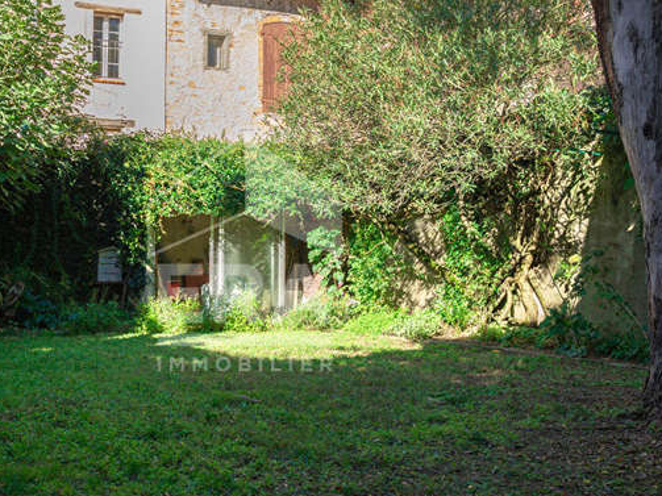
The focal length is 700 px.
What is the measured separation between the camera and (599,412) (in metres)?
4.87

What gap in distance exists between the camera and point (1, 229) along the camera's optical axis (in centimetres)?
992

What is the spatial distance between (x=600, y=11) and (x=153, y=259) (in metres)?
7.76

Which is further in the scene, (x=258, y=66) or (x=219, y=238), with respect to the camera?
(x=258, y=66)

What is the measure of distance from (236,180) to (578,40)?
17.0 ft

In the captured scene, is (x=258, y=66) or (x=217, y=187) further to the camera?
(x=258, y=66)

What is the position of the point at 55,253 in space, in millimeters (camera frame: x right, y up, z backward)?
(-4178, -79, -10160)

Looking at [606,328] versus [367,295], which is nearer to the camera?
[606,328]

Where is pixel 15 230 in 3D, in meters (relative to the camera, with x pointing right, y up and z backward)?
(-4.75, 0.26, -10.01)

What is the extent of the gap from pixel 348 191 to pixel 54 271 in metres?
4.56

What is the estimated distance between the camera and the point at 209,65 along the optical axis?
630 inches

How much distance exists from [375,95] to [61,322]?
5.35 metres

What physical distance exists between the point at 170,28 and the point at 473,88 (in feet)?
30.0

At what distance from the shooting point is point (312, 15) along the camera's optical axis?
1097 cm

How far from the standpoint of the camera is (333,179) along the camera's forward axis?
987 cm

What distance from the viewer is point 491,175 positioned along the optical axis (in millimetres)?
9027

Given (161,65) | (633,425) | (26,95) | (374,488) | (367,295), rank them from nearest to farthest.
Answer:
(374,488), (633,425), (26,95), (367,295), (161,65)

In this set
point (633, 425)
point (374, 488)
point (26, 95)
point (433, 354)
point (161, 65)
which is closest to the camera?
point (374, 488)

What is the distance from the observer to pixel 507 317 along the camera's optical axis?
9.32 m

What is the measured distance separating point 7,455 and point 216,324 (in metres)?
6.62

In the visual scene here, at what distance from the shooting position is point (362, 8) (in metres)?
10.3

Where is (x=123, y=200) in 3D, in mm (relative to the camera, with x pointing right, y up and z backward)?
(-3312, 746, -10741)

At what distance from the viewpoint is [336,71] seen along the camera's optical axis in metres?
9.64
